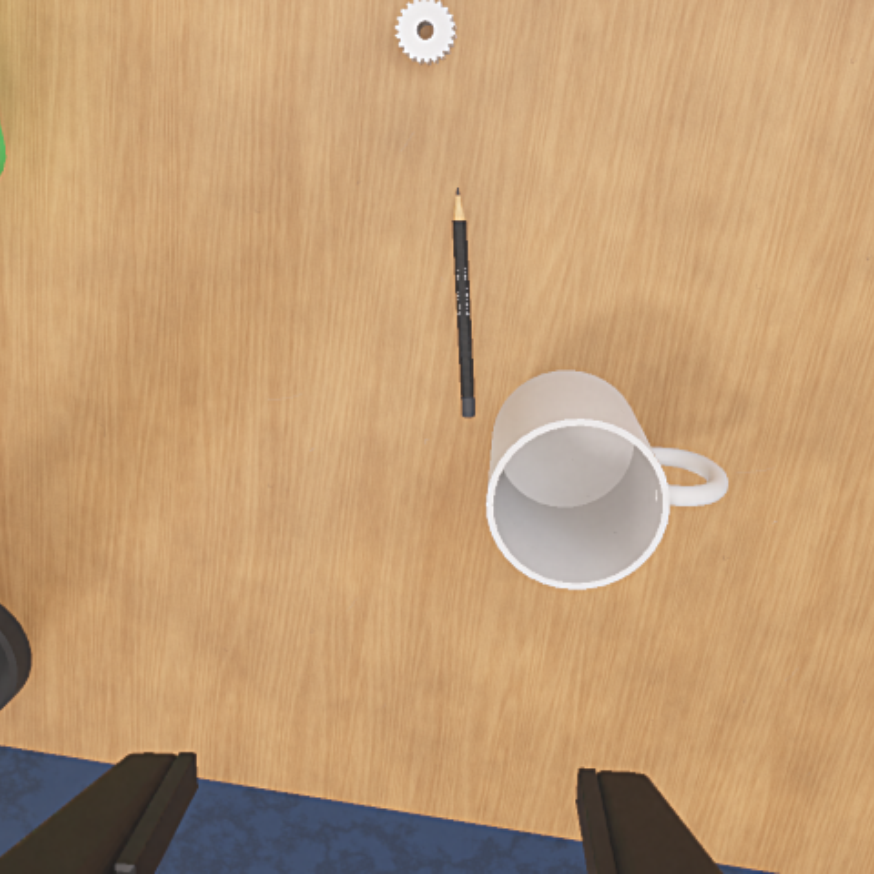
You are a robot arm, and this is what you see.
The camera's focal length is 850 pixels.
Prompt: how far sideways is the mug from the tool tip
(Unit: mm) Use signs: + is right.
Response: 73

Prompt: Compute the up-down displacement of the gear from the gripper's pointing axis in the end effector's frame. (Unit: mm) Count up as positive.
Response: 169

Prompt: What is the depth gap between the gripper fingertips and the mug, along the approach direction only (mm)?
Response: 385

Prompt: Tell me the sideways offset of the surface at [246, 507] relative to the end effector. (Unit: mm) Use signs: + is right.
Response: -130

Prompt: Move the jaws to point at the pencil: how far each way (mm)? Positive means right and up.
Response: (3, 27)

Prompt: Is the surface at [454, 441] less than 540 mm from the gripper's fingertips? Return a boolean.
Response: True

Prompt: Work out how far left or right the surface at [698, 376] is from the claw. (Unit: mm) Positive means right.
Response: 135

